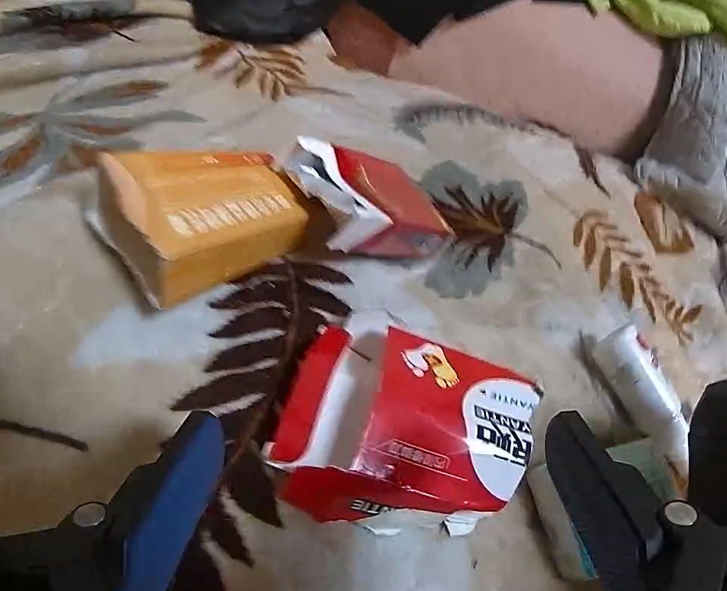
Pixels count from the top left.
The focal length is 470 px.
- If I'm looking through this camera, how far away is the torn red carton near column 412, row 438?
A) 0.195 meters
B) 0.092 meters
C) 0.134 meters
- C
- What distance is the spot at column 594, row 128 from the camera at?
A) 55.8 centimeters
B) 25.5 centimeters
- A
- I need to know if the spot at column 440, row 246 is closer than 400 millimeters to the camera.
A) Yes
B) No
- A
